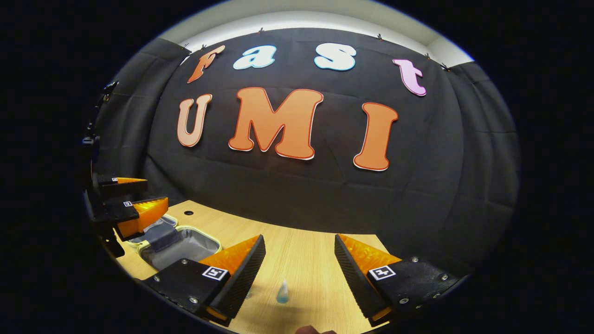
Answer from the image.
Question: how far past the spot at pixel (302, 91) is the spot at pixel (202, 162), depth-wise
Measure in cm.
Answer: Looks like 12.1 centimetres.

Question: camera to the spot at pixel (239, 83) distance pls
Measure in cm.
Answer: Roughly 52.3 centimetres.

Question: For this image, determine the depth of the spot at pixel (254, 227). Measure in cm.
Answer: Looks like 60.9 centimetres.

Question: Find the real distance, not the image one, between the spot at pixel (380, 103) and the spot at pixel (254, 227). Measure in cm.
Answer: It comes to 80.8 centimetres.

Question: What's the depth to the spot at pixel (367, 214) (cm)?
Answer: Maybe 57.4 centimetres.

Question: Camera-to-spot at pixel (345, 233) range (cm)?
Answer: 60.6 centimetres.

